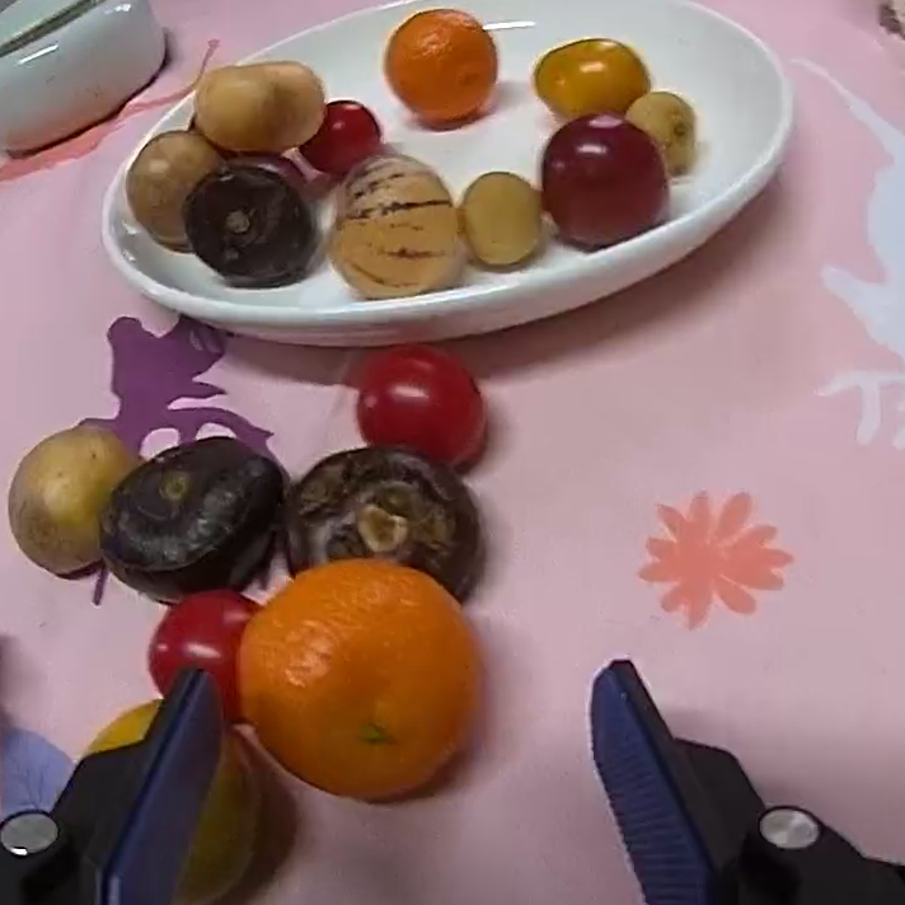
With respect to the tan fruit at pixel (64, 481), is the round orange at pixel (360, 659) on the right or the left as seen in the photo? -> right
Is the round orange at pixel (360, 659) to the right of the white plate at pixel (699, 56) or to the left of it, in the image? -> left
Up or down in the image: which way must the round orange at pixel (360, 659) move to reach the white plate at pixel (699, 56)? -> up
Compared to the white plate at pixel (699, 56), is the tan fruit at pixel (64, 481) down or up on screen? -> down
Is the round orange at pixel (360, 659) wider than 60 millimetres in width? -> No.
